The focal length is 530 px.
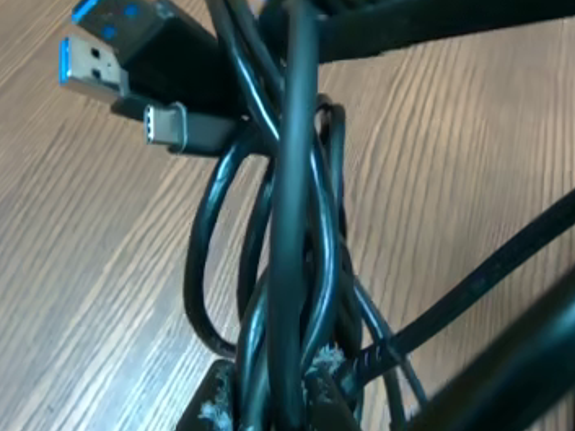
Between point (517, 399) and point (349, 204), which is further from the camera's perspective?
point (349, 204)

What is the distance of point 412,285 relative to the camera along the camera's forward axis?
0.428 m

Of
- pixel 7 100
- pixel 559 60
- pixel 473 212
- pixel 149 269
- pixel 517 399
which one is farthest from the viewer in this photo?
pixel 559 60

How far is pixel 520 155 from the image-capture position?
0.499 meters

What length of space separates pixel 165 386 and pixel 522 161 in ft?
1.217

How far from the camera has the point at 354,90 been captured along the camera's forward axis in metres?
0.540

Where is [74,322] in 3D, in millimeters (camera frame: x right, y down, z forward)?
(-165, 83, 408)

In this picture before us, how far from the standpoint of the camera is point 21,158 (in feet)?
1.613

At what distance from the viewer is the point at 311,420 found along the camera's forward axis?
7.5 centimetres

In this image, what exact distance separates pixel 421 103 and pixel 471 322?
231 millimetres

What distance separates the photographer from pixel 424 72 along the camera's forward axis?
55.5 centimetres

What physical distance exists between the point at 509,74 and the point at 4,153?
51.4cm

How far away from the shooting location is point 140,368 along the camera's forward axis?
15.38 inches

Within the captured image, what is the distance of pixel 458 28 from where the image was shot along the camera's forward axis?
105 millimetres

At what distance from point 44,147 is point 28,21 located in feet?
0.637

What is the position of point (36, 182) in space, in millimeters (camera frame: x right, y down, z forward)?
(-228, -30, 477)

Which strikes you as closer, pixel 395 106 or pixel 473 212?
pixel 473 212

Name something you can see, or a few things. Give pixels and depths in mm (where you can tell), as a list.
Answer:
- smaller flat plug [179, 126]: 129 mm
- cables [277, 238]
